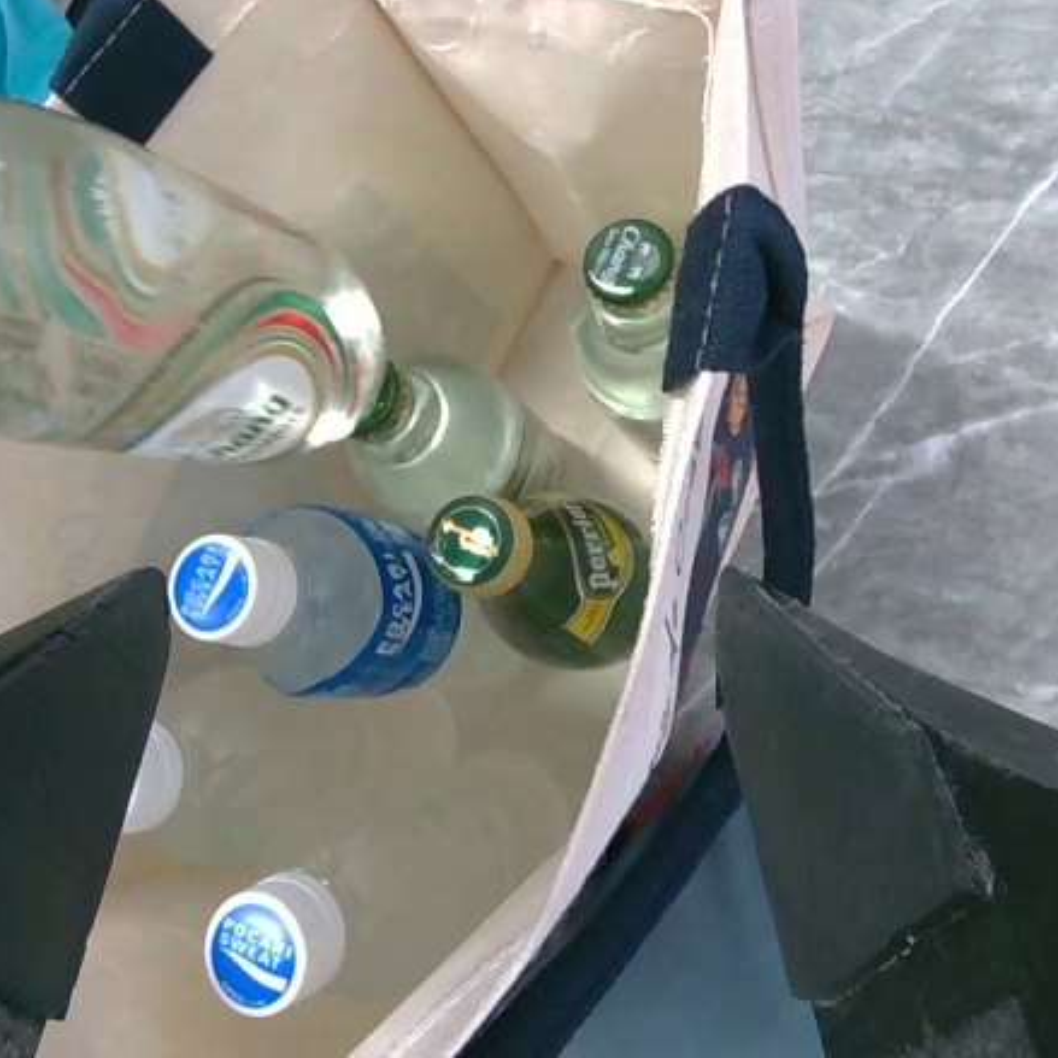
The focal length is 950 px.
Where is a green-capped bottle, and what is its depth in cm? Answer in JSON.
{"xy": [555, 565], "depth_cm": 30.1}
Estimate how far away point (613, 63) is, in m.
0.25
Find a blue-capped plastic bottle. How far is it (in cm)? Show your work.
Location: (331, 594)
Edge pixels: (315, 507), (315, 695)
Span in pixels = 695 − 507 = 188 px
True span ≈ 5.8 cm
Distance from the camera = focal length × true span / span in pixels = 950 × 5.8 / 188 = 29.3 cm
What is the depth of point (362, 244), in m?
0.35
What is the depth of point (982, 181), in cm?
41.1
